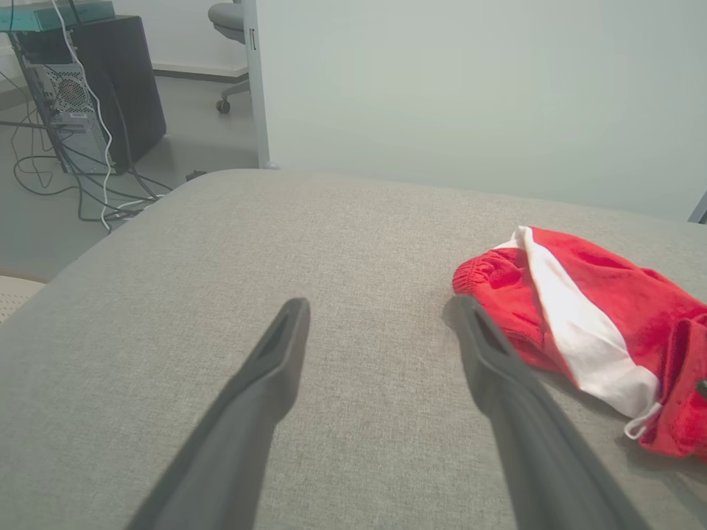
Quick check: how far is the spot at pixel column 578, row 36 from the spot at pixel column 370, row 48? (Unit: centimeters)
approximately 37.6 cm
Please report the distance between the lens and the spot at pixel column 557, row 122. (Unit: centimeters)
approximately 69.5 cm
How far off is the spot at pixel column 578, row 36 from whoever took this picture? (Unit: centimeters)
approximately 61.0 cm
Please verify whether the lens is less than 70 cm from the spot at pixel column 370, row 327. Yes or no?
yes
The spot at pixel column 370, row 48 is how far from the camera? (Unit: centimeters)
approximately 70.2 cm
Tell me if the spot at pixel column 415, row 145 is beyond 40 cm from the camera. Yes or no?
yes
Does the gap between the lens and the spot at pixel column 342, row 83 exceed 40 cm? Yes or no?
yes
